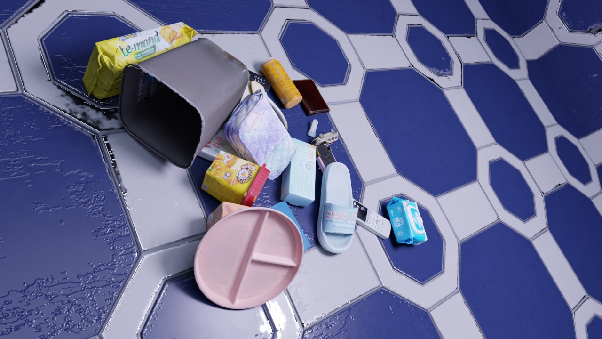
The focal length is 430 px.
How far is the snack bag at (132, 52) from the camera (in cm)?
96.2
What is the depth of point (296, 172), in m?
1.099
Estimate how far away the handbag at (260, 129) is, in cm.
103.6
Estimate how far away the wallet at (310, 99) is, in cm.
130.6
